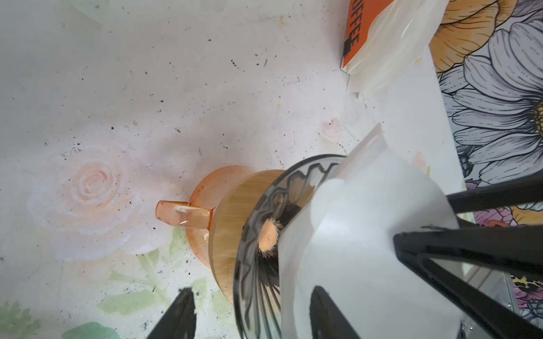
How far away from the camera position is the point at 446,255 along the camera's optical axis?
106 millimetres

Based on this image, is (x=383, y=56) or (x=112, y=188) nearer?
(x=112, y=188)

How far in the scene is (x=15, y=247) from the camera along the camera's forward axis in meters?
0.17

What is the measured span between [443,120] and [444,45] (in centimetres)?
15.8

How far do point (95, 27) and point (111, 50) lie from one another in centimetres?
2.2

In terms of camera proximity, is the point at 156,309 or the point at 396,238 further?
the point at 156,309

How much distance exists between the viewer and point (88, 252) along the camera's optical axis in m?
0.20

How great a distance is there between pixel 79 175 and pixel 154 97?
94mm

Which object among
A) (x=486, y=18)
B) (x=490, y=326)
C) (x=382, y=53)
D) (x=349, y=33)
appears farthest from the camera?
(x=486, y=18)

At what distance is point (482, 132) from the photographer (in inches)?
20.09

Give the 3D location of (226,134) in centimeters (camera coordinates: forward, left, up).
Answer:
(26.2, 5.1, 3.7)

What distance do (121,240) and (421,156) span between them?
464 millimetres

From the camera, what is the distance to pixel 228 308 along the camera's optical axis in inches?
10.01

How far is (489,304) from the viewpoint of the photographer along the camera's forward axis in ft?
0.35

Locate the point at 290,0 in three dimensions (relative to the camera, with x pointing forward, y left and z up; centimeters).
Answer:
(31.4, -2.4, 20.9)

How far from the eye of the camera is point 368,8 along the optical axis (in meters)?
0.32

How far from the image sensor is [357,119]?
1.191 feet
